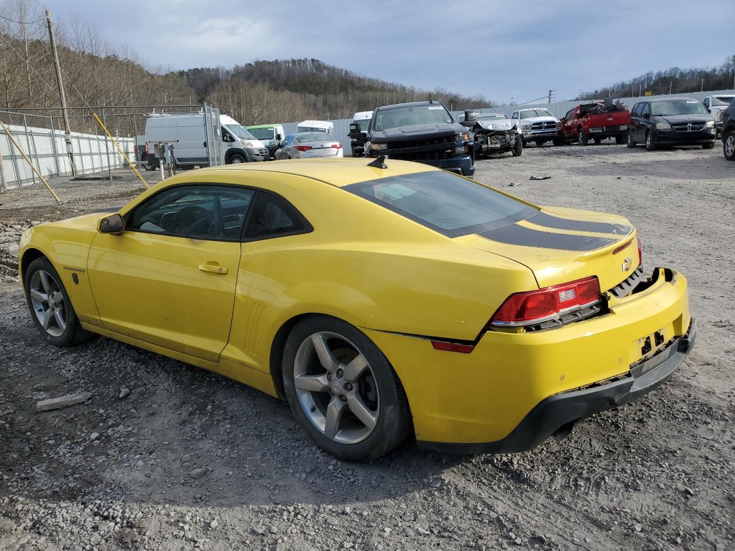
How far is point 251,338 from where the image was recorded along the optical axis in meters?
3.17

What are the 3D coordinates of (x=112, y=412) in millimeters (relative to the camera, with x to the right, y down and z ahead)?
(-1561, 841, 3613)

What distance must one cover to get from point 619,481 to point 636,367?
1.70 ft

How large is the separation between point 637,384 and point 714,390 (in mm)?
1141

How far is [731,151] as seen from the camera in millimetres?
14664

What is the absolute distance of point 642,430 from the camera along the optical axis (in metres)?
3.02

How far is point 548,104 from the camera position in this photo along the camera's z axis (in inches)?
2061

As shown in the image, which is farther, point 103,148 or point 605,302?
point 103,148

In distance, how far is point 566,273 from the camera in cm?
244

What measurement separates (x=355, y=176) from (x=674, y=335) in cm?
185

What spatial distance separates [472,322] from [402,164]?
173 centimetres

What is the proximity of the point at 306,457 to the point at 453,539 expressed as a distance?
3.09ft

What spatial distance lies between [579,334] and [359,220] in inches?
44.8

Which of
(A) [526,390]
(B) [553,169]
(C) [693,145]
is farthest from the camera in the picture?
(C) [693,145]

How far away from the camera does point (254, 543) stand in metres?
2.43

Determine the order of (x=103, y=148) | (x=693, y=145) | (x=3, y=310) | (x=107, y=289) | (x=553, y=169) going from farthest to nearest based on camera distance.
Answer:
(x=103, y=148)
(x=693, y=145)
(x=553, y=169)
(x=3, y=310)
(x=107, y=289)

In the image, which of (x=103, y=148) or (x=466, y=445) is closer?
(x=466, y=445)

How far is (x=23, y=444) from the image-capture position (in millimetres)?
3275

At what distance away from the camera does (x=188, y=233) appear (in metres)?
3.58

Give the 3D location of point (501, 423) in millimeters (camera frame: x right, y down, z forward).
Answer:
(550, 609, 2432)

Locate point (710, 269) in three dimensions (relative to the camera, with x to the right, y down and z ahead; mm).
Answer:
(3479, -61, 6000)

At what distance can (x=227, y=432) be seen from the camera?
3314 mm

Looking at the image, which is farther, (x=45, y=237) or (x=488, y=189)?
(x=45, y=237)
